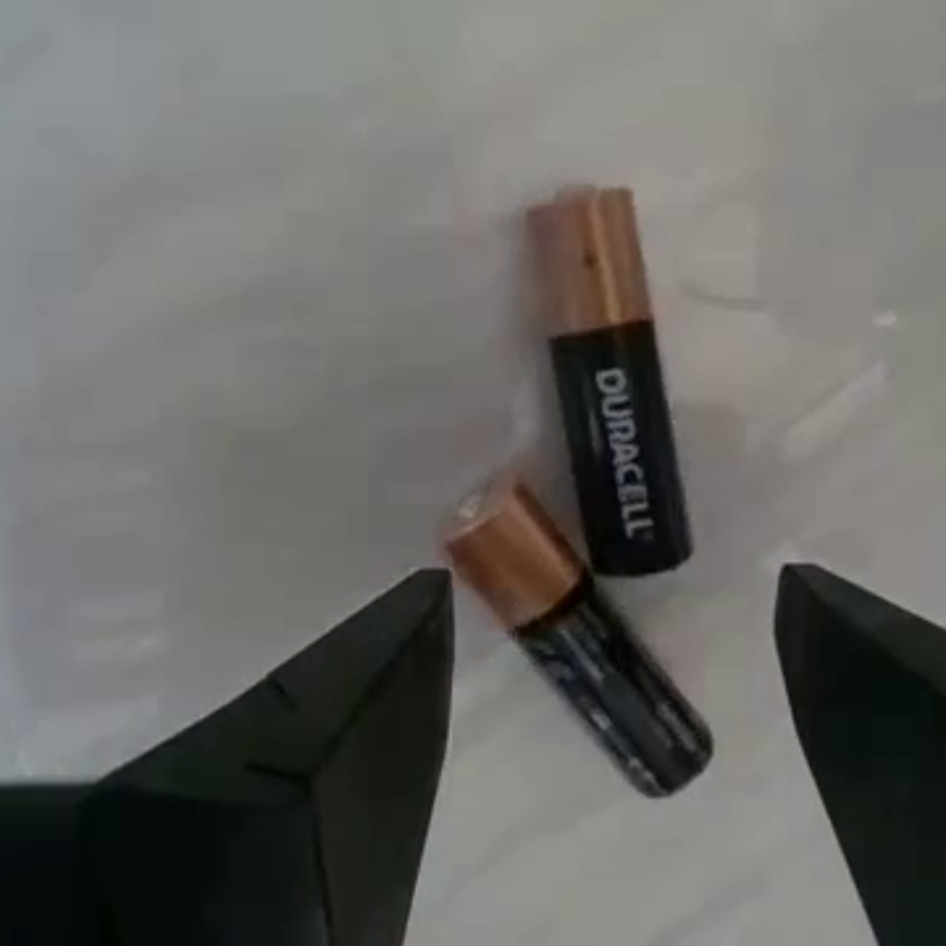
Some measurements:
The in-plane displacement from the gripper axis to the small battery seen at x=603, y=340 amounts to 0.002 m left and 0.033 m up.
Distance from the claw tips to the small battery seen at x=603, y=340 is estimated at 0.035 m.
